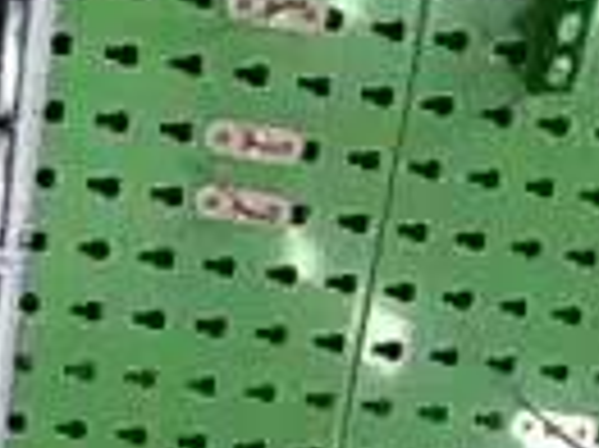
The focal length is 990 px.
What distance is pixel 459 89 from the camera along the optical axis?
2.643 feet

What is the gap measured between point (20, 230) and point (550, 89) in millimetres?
413

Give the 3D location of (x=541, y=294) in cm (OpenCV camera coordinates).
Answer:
(19.8, 6.1, 84.6)

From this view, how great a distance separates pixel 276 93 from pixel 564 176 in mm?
245

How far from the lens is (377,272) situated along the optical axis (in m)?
0.816

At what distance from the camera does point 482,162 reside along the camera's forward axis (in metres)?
0.819

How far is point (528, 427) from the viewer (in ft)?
2.829

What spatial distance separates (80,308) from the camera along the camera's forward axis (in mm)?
788

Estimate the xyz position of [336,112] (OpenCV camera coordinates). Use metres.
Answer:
(0.026, -0.085, 0.790)

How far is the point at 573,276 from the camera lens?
849mm

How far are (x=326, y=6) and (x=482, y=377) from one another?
330mm

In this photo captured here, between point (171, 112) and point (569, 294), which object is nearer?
point (171, 112)

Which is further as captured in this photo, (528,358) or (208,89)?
(528,358)

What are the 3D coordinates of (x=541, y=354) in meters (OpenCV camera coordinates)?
(0.202, 0.112, 0.854)

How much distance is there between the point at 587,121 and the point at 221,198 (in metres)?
0.299

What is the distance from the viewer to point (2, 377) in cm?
61.1

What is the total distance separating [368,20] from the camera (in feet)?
2.574

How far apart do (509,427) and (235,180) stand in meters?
0.320

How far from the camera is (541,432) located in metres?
0.865

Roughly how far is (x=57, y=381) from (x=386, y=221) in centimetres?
29.5
